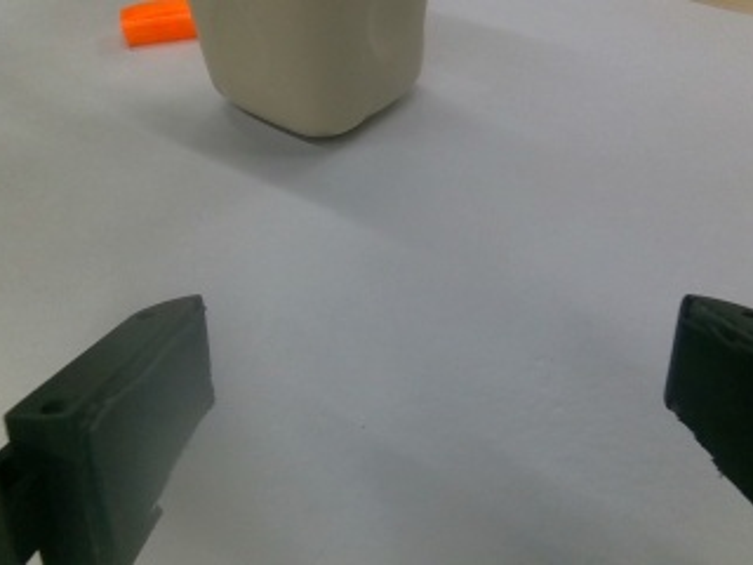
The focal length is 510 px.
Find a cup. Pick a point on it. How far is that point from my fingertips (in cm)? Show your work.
Where the fingertips would meet: pixel (432, 311), depth ≈ 11.2 cm
Cup: pixel (307, 60), depth ≈ 19.1 cm
Forward = object depth − fingertip depth = 19.1 − 11.2 = 7.9 cm
Right of the fingertips ≈ -4.1 cm
Down from the fingertips ≈ -9.0 cm
Straight-line distance = √(forward² + right² + down²) = √(7.9² + (-4.1)² + (-9.0)²) = 12.7 cm
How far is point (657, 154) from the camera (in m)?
0.222
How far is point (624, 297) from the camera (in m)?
0.169
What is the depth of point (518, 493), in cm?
12.7
